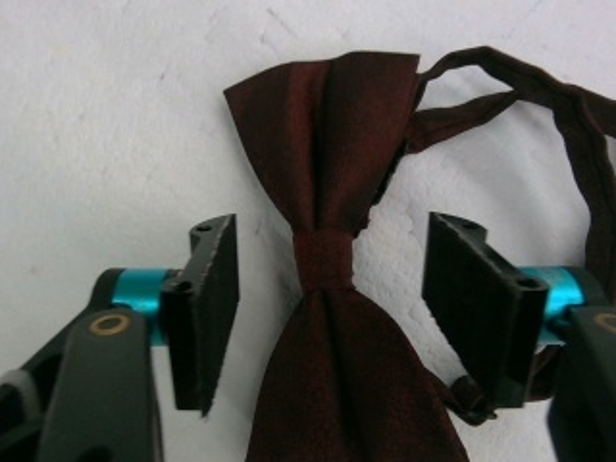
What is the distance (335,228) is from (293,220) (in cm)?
1.2

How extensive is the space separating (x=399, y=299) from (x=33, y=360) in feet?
0.323

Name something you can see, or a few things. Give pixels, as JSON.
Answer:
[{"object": "dark red bow tie", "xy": [333, 289]}]

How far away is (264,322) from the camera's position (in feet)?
0.412

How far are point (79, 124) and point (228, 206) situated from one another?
0.054m

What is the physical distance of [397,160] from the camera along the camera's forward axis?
0.128 m

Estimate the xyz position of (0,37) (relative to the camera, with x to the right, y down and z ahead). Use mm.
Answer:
(-99, -63, 129)

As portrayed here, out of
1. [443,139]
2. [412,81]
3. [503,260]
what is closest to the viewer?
[503,260]

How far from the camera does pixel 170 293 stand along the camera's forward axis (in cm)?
6.9

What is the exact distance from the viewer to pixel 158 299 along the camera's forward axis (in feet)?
0.236

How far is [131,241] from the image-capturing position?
0.125 m

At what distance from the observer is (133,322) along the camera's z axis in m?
0.065

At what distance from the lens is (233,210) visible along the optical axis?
0.130 m

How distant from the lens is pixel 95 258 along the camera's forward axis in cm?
12.3

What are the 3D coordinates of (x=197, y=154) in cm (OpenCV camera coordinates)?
(-3.5, -2.4, 13.1)

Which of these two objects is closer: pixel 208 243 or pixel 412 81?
pixel 208 243

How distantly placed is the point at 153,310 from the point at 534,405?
120mm

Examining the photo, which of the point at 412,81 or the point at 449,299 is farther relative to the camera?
the point at 412,81
